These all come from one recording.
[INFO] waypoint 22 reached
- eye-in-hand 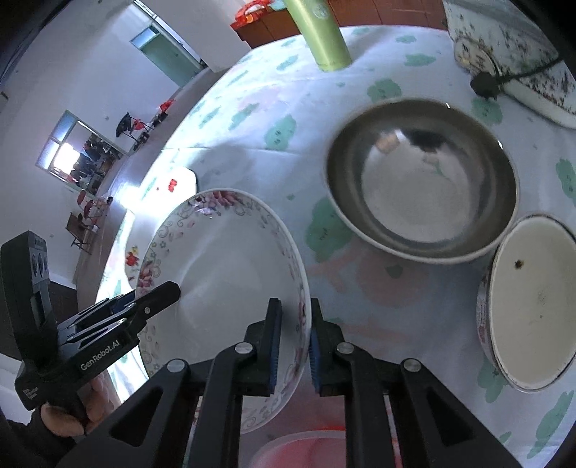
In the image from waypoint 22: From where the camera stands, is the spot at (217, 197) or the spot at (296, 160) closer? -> That would be the spot at (217, 197).
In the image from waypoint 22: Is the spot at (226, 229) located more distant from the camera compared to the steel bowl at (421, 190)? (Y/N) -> Y
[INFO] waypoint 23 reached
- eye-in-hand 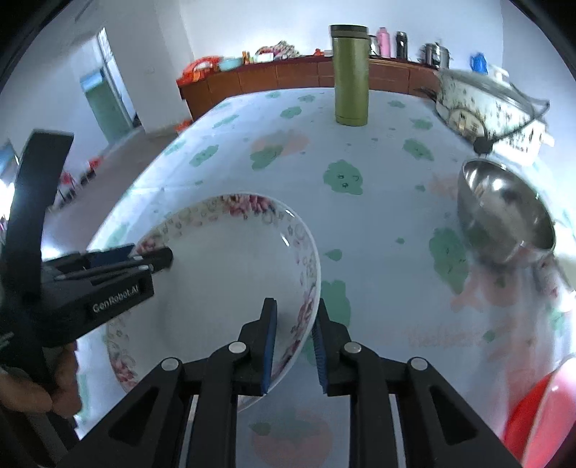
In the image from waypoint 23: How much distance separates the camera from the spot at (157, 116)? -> 2.616 m from the camera.
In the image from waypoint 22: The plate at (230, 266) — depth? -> About 0.157 m.
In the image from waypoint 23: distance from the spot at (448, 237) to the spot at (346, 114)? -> About 0.264 m.
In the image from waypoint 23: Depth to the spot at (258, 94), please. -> 0.537 m or so.
